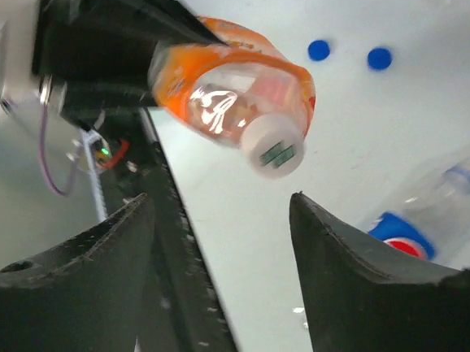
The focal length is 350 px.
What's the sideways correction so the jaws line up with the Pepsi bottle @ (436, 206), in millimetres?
Close to 230 mm right.

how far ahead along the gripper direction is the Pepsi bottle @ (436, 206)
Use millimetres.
Around 115 mm forward.

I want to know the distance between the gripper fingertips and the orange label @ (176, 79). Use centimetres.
The orange label @ (176, 79) is 9.1 cm away.

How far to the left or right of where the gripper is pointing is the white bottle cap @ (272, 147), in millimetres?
Just about 25 mm right.

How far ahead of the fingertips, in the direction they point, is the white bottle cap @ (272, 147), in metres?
0.031 m or so.

